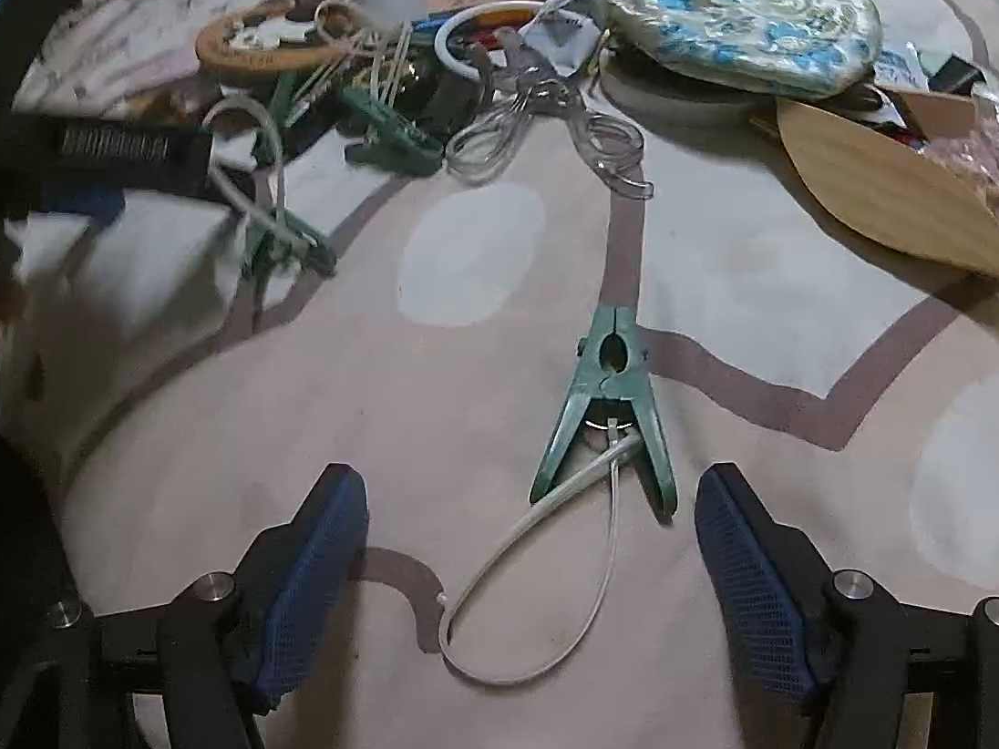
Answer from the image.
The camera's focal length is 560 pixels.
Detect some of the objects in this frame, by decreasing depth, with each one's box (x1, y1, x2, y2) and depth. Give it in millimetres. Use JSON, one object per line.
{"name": "green plastic clip", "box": [252, 71, 304, 166], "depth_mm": 240}
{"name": "green plastic clip", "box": [340, 80, 443, 177], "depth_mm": 207}
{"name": "green plastic clip", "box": [243, 209, 337, 279], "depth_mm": 193}
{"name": "green plastic clip", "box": [530, 305, 677, 521], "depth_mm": 133}
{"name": "white zip tie", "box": [438, 419, 644, 687], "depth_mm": 124}

